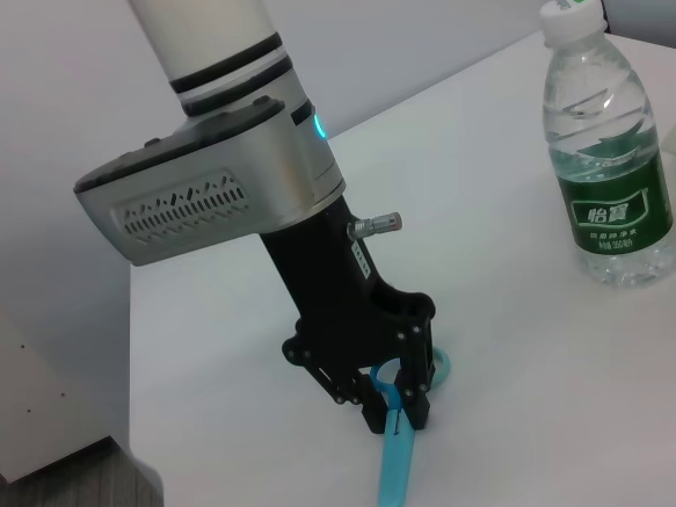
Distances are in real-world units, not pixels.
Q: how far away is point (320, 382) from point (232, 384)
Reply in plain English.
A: That's roughly 14.4 cm.
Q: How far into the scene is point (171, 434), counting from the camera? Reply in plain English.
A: Looks like 50.5 cm.
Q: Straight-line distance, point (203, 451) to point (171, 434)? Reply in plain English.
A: It comes to 4.2 cm.
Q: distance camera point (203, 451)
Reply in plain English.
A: Looks like 47.6 cm.
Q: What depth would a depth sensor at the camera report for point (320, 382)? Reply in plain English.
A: 40.1 cm, roughly.
